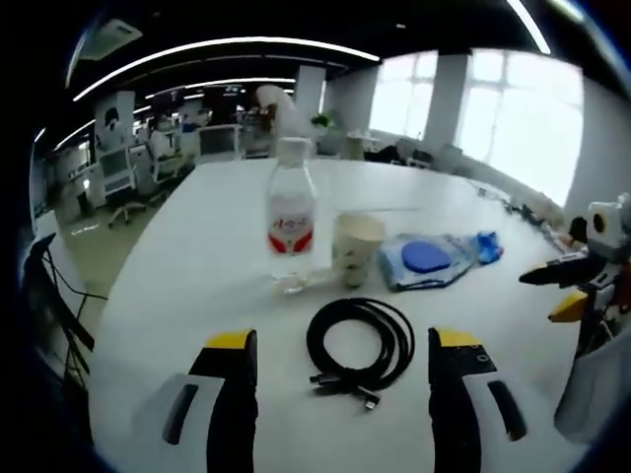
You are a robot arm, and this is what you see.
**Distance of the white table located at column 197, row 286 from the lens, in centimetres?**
23.0 cm

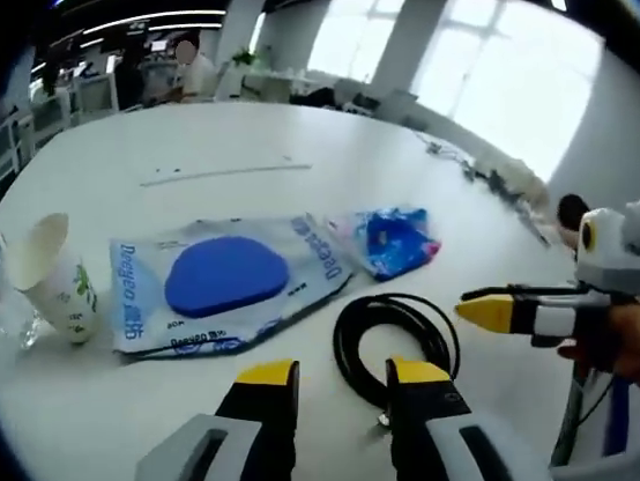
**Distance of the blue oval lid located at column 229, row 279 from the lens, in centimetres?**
19.1 cm

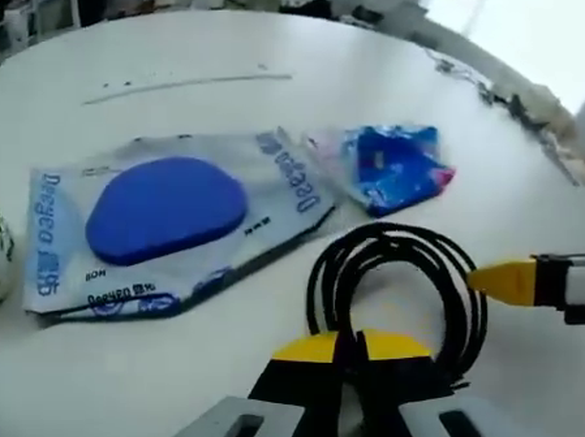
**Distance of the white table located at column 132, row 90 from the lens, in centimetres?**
26.9 cm

